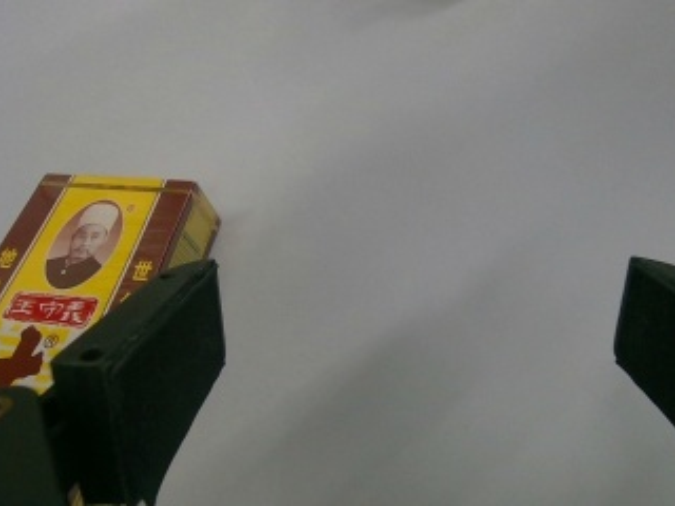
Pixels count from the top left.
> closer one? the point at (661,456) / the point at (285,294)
point at (661,456)
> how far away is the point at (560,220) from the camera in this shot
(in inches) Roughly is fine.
6
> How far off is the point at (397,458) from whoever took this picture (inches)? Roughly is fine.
5
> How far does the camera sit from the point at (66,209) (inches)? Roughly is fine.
6
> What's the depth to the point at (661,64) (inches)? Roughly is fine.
7
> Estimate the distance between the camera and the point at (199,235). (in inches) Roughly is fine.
6
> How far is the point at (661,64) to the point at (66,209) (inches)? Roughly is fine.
10
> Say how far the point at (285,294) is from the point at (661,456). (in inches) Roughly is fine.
5
